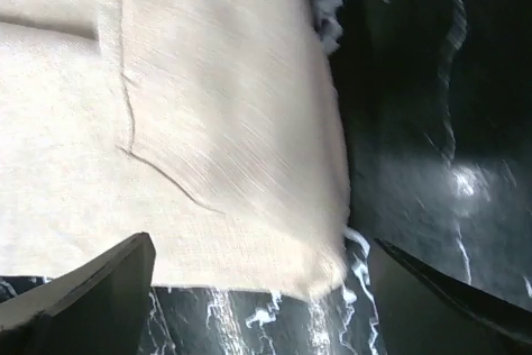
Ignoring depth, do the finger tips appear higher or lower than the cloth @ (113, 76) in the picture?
lower
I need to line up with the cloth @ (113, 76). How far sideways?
left: 7.0 centimetres
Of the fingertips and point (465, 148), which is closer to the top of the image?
point (465, 148)
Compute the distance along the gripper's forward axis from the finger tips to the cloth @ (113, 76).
~9.9 centimetres
